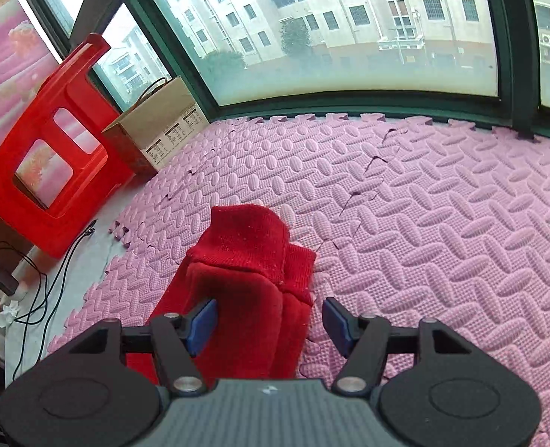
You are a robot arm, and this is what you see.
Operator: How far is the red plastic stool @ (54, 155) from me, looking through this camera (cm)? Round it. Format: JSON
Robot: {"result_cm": 74}
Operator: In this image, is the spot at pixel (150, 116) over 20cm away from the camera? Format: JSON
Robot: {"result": true}
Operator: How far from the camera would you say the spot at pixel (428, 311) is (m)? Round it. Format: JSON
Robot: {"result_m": 0.15}
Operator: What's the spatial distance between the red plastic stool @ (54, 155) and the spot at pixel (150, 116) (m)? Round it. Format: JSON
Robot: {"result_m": 0.60}
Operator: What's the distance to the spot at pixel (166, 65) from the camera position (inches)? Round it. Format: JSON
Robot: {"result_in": 20}
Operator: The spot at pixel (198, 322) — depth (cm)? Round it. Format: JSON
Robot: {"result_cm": 10}
